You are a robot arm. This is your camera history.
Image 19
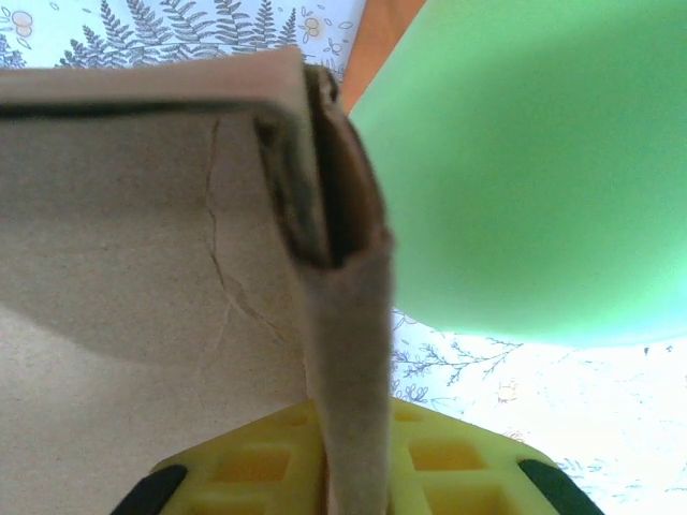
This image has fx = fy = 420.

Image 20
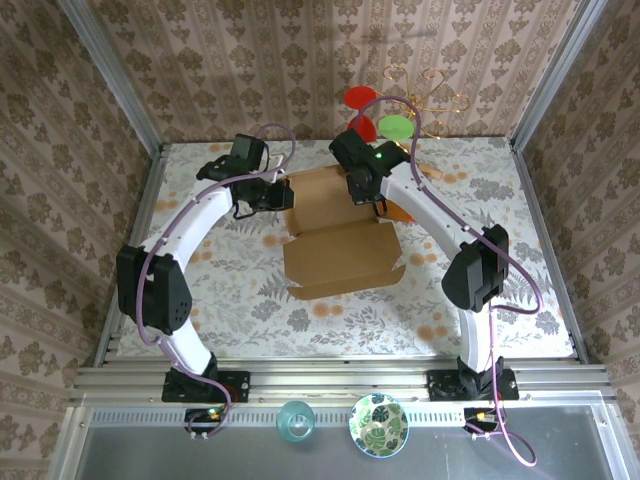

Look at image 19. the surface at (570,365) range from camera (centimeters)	31.8
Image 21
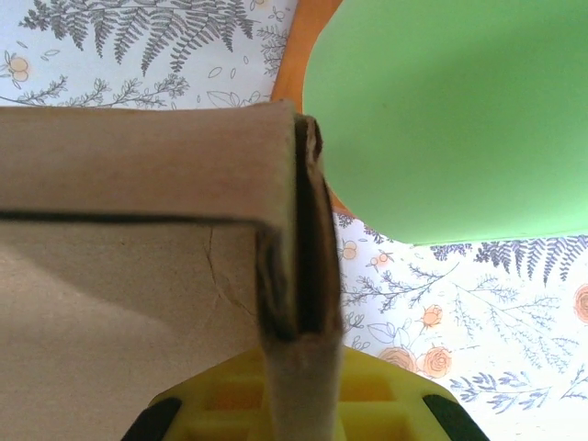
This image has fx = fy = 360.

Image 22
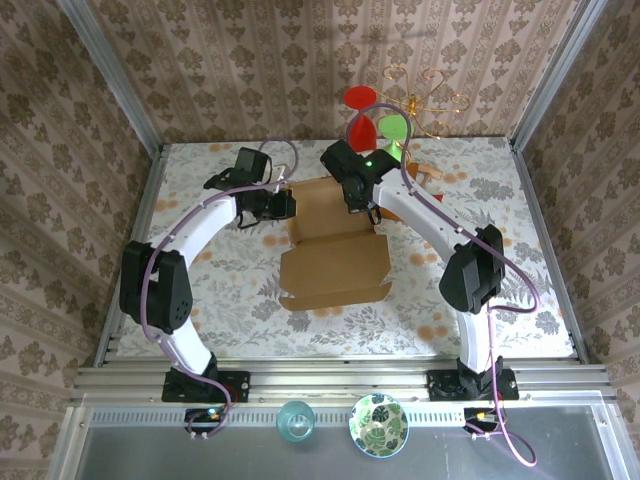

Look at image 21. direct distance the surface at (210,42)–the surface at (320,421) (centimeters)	28.1
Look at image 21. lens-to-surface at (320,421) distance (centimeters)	5.7
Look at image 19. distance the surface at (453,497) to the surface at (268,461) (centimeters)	3.1
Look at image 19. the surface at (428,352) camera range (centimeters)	29.7
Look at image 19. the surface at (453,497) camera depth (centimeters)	5.9
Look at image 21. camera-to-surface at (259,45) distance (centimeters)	28.1
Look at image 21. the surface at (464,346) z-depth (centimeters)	30.9
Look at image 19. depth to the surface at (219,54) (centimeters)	28.3
